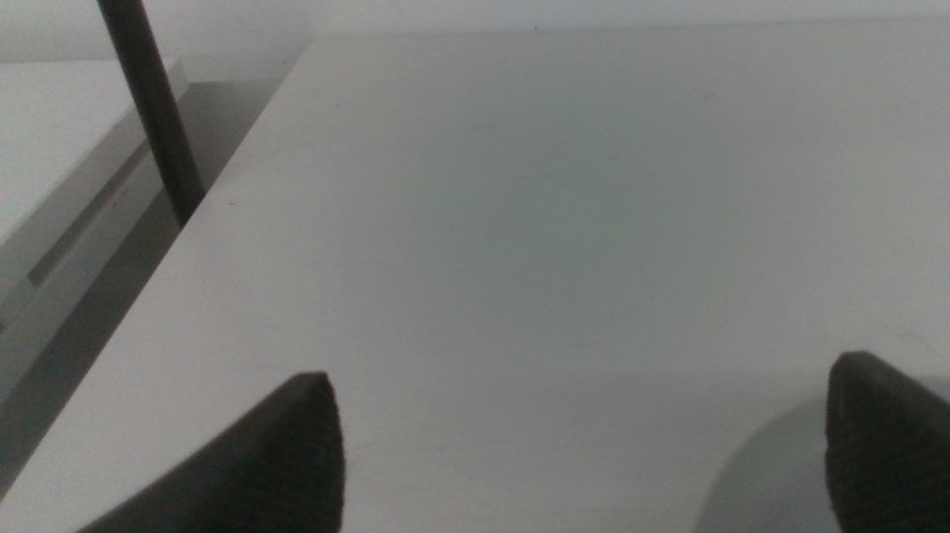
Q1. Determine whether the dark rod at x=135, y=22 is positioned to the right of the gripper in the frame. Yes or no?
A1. no

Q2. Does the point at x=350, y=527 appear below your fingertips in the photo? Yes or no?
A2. yes

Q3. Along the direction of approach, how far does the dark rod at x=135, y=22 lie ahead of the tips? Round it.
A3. 0.31 m

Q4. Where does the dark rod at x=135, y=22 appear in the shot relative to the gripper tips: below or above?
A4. above

